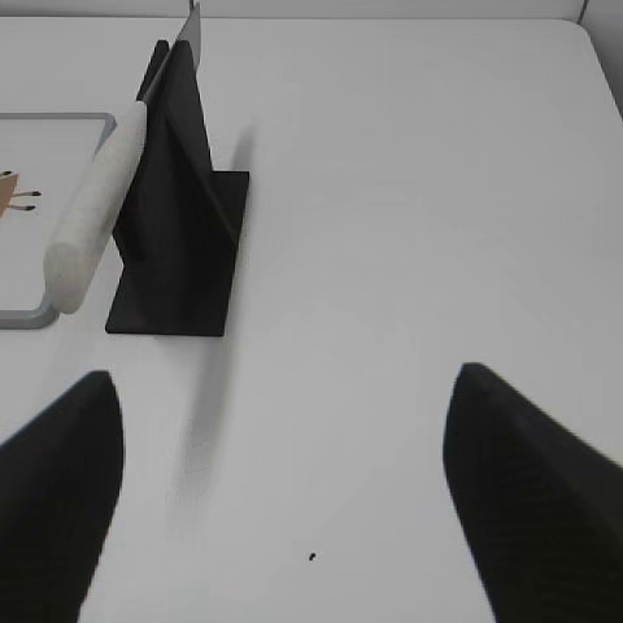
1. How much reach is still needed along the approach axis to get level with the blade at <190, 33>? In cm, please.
38.4
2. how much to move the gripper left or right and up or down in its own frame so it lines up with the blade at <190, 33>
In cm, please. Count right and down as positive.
[-6.1, -5.0]
